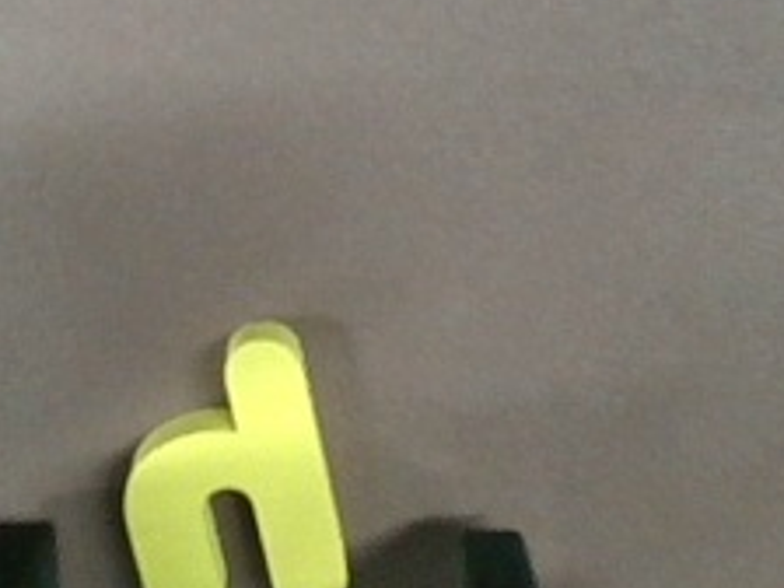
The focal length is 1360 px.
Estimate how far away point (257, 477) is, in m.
0.151
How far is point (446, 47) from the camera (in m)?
0.150
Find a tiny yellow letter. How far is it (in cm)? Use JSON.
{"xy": [243, 477], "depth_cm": 15.1}
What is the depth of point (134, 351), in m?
0.156
